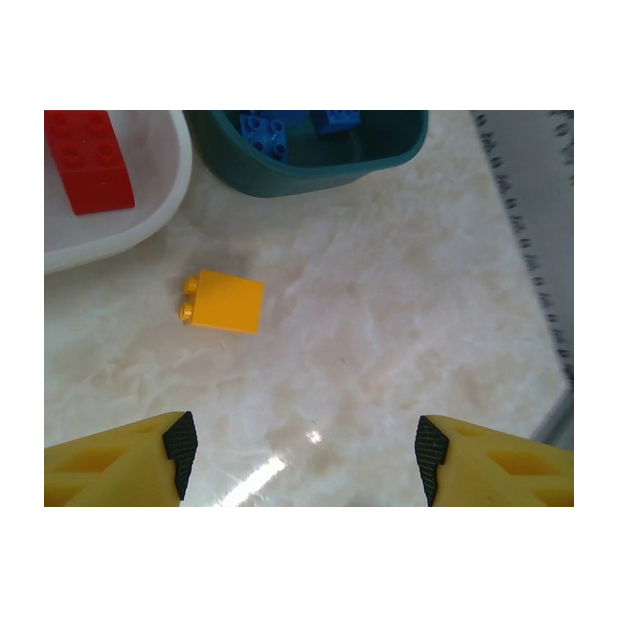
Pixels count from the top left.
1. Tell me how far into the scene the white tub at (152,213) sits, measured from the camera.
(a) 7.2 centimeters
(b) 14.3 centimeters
b
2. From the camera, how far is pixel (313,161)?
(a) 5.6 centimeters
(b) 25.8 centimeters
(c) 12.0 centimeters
b
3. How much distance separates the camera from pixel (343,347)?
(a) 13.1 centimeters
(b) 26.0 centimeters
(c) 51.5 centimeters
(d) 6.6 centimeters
b
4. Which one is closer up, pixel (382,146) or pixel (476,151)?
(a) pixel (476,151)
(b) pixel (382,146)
b
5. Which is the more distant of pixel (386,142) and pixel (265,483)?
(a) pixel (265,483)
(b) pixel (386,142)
b
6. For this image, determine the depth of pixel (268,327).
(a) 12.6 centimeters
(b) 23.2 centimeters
b
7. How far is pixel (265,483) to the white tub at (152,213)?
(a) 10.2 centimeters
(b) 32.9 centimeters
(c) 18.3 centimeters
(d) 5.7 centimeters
c
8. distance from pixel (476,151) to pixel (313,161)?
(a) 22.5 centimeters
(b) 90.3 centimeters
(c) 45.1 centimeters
a
